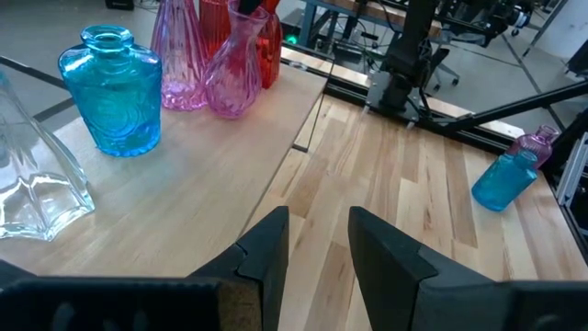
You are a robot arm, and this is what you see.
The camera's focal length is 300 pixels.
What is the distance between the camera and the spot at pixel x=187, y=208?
Estimated at 24 centimetres.
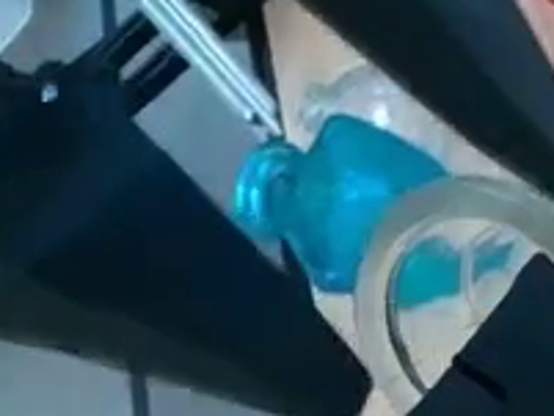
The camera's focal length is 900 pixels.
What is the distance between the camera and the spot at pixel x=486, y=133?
Estimated at 10 centimetres.
